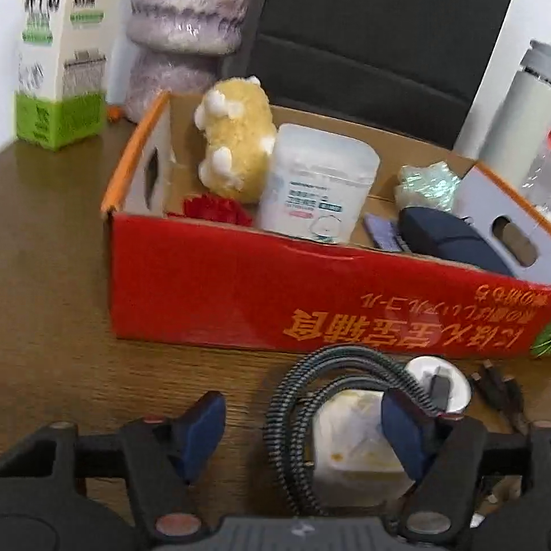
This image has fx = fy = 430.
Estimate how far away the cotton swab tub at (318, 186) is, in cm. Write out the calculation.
Real span ≈ 6.4 cm
Edges: (267, 174), (366, 197)
Apparent span = √((366 - 267)² + (197 - 174)²) = 102 px
Distance from the camera = focal length · real span / apparent span = 430 · 6.4 / 102 = 27.0 cm
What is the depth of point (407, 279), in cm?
19.6
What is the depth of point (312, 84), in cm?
41.6
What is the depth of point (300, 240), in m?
0.175
